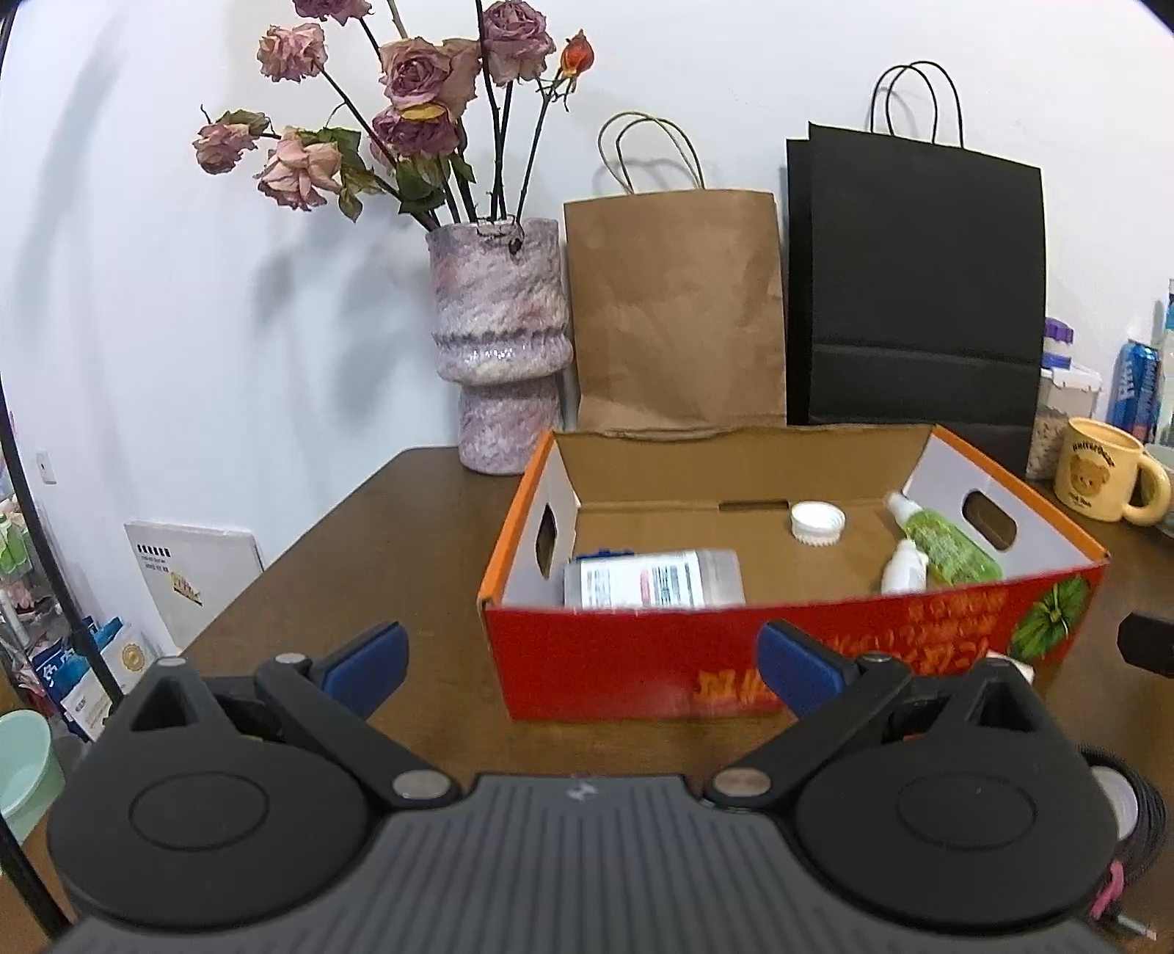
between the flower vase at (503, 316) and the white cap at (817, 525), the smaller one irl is the white cap.
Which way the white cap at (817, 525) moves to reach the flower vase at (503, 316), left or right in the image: left.
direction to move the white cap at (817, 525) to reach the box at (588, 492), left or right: left
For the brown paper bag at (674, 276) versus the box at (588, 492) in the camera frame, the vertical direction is up.
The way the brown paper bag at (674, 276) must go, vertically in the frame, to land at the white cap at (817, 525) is down.
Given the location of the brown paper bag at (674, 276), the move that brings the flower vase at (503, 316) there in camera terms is 15 centimeters to the right, 5 centimeters up and 2 centimeters forward.
